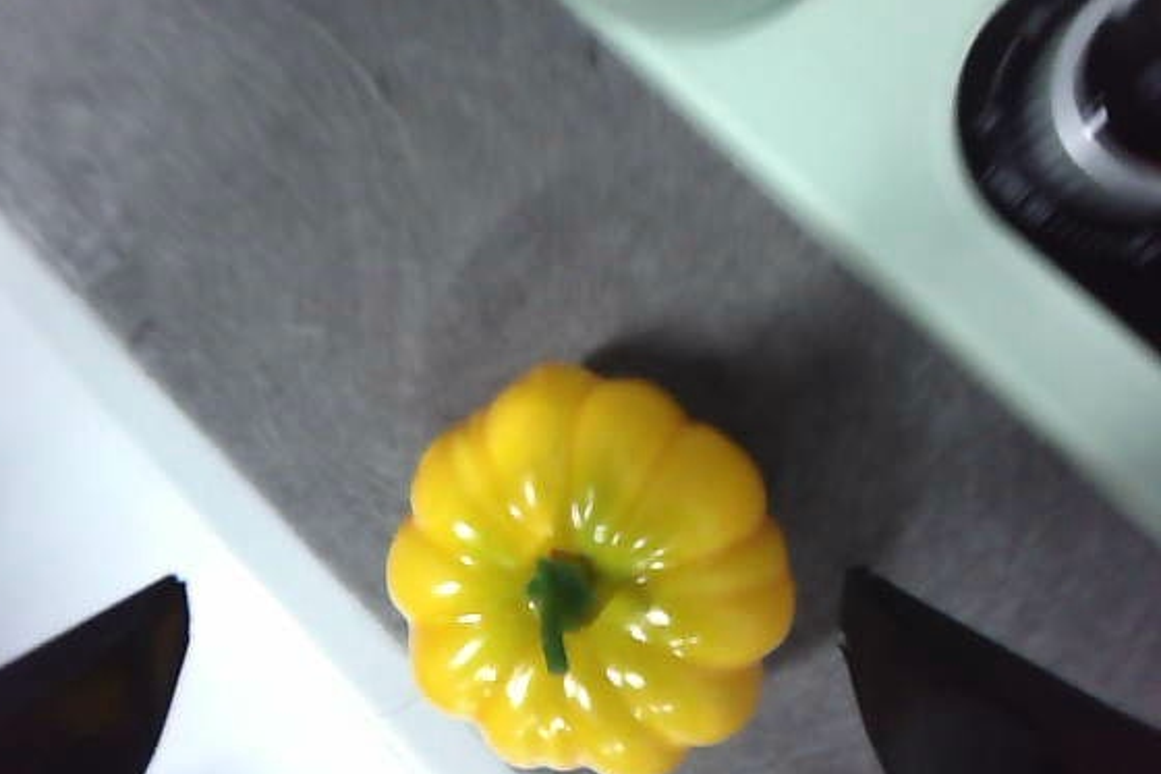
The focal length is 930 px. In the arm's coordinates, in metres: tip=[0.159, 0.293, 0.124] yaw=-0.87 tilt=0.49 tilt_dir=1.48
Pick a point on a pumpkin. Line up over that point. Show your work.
Pumpkin: at (591, 571)
Going straight down, the gripper lands at: (621, 529)
Offset right in the image ≈ -0.006 m
Offset up in the image ≈ -0.008 m
Image right, in the arm's axes = (cos(yaw), sin(yaw)) = (cos(-0.87), sin(-0.87)) = (0.645, -0.764)
Image up, in the arm's axes = (-sin(yaw), cos(yaw)) = (0.764, 0.645)
Move = offset right * image right + offset up * image up = -0.006 * (0.645, -0.764) + (-0.008) * (0.764, 0.645) = (-0.010, -0.001) m
Goal = tip + move = (0.159, 0.293) + (-0.010, -0.001) = (0.149, 0.292) m
Length of the move = sqrt((-0.010)^2 + (-0.001)^2) = 0.010 m
Lined up to begin with (within 0.02 m)? 0.010 < 0.02, so yes
